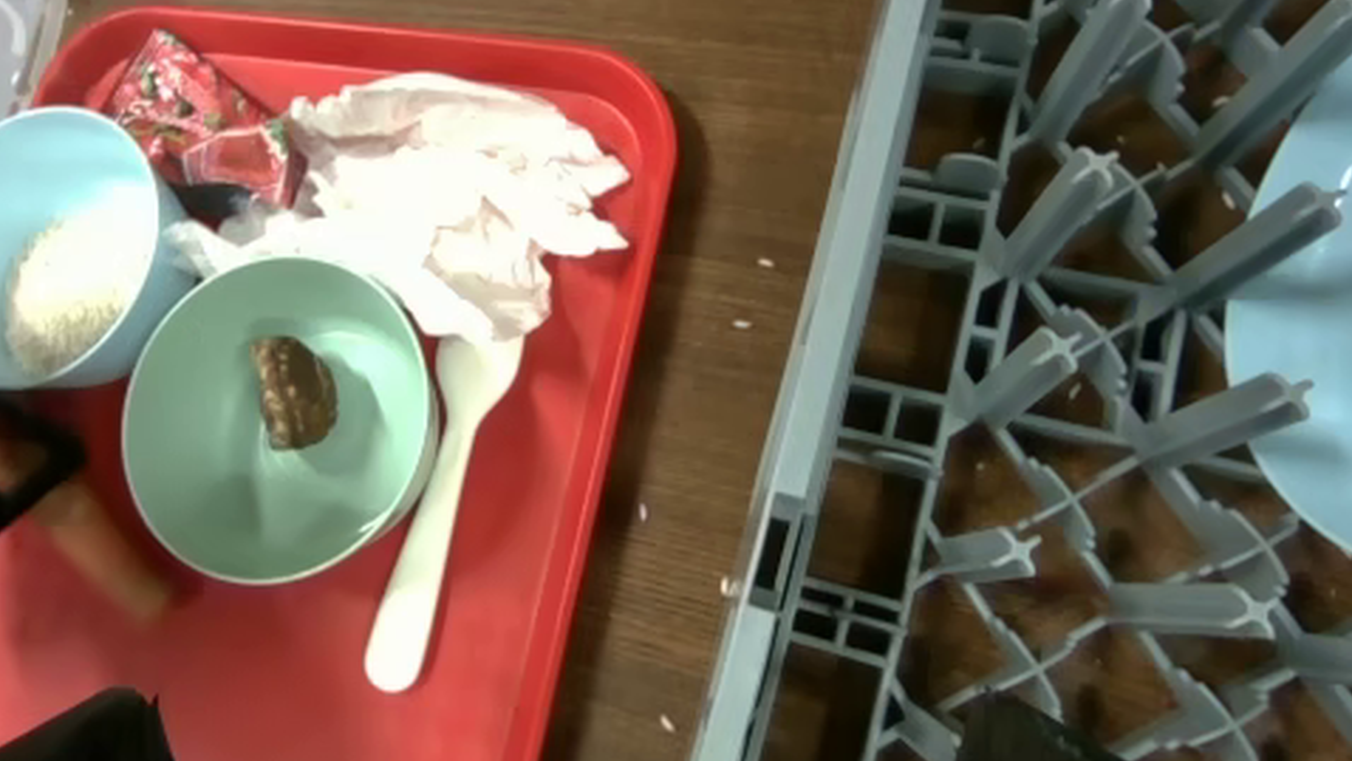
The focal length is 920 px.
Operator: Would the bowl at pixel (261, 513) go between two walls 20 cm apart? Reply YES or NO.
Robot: YES
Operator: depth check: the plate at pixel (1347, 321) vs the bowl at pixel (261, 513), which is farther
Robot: Depth comparison of the plate at pixel (1347, 321) and the bowl at pixel (261, 513): the farther is the bowl.
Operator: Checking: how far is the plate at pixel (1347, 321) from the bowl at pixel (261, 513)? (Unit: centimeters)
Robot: The distance from the plate at pixel (1347, 321) to the bowl at pixel (261, 513) is 36.2 cm.
